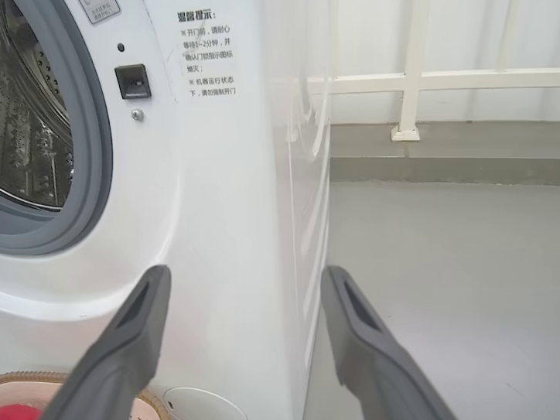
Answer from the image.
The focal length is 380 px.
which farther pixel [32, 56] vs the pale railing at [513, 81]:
The pale railing at [513, 81]
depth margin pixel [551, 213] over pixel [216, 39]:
72.1 cm
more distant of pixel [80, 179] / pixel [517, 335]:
Pixel [517, 335]
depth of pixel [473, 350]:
61.7 cm
